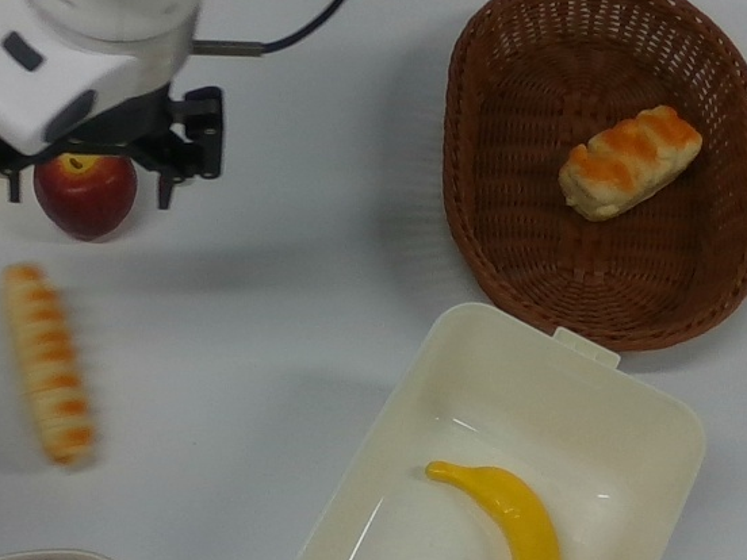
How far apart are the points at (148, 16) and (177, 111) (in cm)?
13.9
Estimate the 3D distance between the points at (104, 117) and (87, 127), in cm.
1.6
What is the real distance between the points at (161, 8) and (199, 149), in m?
0.162
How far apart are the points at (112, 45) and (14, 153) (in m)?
0.167
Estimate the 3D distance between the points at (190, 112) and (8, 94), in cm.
14.9
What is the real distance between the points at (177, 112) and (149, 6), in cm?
14.4
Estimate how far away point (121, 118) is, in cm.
62.0
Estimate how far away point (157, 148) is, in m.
0.706
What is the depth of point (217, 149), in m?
0.697
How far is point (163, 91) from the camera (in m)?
0.626
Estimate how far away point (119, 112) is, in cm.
61.5
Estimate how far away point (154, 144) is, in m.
0.707
